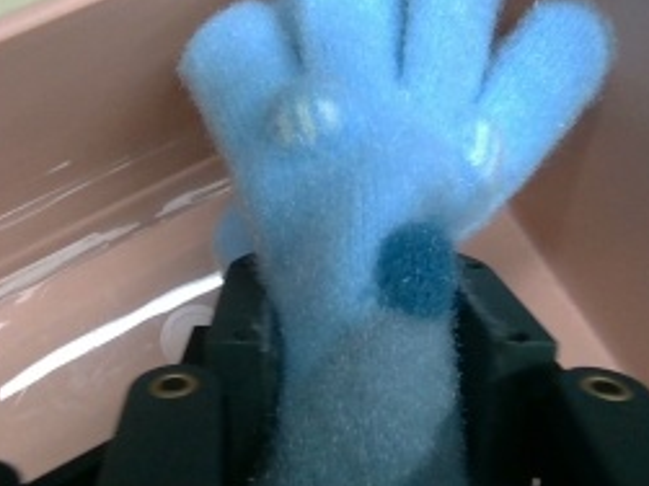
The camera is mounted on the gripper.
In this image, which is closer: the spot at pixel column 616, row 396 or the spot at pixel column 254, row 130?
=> spot at pixel column 616, row 396
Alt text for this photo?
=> A fuzzy light-blue glove held by a black gripper above a pinkish bin.
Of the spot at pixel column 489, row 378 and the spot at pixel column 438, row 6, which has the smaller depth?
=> spot at pixel column 489, row 378
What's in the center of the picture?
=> A fuzzy light-blue glove
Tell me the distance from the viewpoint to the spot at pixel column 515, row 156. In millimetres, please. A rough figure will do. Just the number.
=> 97
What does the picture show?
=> A black robotic gripper has a fuzzy blue glove with a darker blue spot between its jaws, with a pinkish container and shiny clear plastic behind it.
